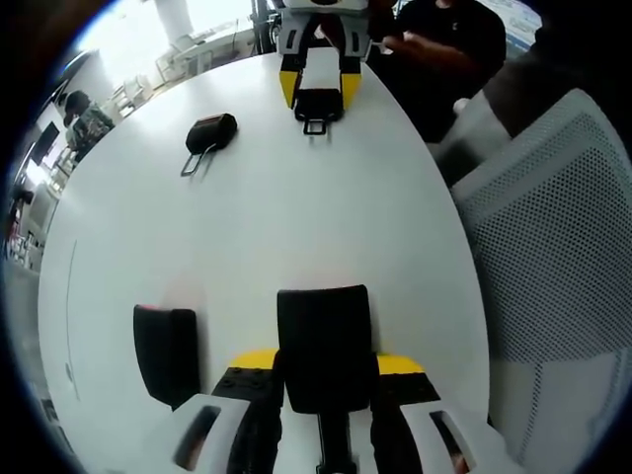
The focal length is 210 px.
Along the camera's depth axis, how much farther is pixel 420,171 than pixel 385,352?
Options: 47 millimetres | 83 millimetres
47 millimetres
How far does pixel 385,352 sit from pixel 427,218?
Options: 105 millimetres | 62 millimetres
105 millimetres
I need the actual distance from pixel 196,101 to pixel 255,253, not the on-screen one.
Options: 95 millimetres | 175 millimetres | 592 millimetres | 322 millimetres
322 millimetres
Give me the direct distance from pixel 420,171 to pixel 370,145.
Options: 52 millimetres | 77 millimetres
52 millimetres
